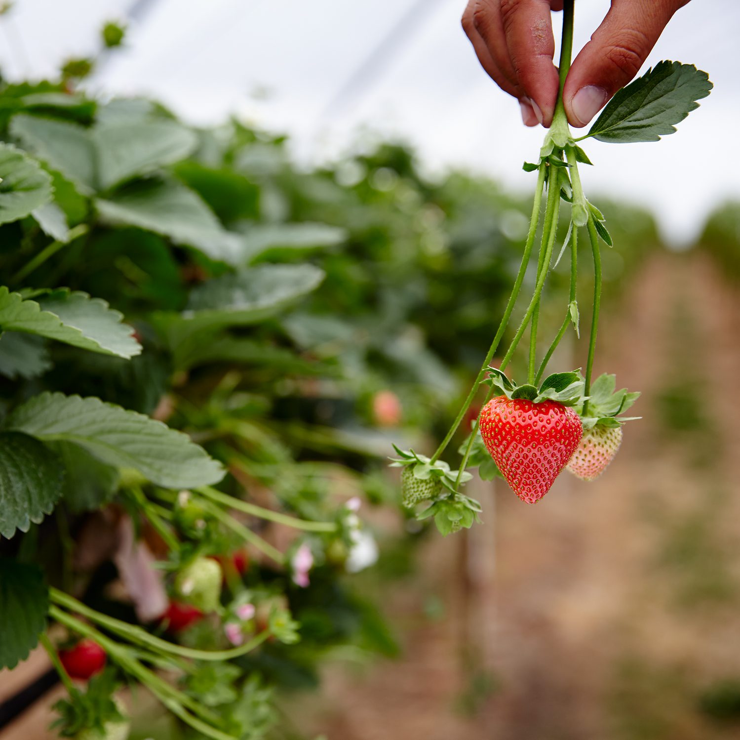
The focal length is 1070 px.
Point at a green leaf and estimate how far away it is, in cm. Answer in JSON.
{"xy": [118, 438], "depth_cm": 39.5}
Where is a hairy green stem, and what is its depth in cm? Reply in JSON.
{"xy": [505, 317], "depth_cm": 31.7}
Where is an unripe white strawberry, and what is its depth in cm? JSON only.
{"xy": [595, 452], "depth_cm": 37.2}
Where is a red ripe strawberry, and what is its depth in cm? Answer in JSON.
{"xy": [530, 441], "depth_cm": 34.9}
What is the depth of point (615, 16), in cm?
34.3
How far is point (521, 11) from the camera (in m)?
0.35
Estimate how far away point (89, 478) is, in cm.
44.3
